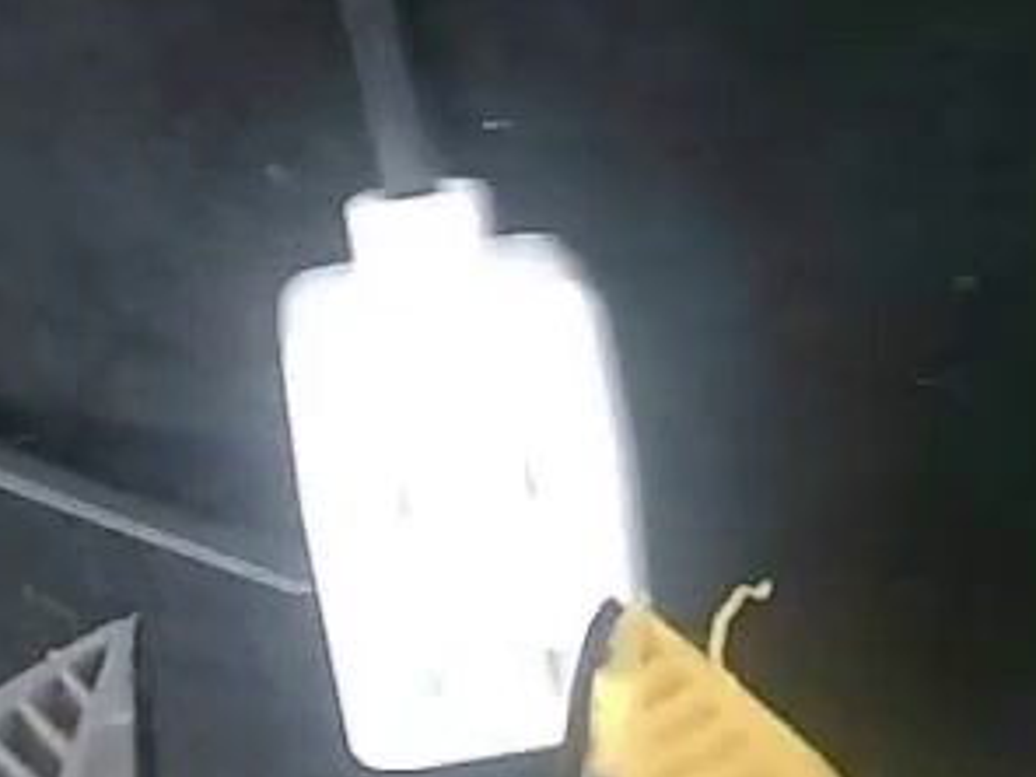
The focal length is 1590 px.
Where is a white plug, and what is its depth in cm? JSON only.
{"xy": [453, 386], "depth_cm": 14.8}
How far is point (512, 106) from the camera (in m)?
0.154
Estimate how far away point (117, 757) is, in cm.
11.4
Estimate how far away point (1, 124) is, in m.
0.153
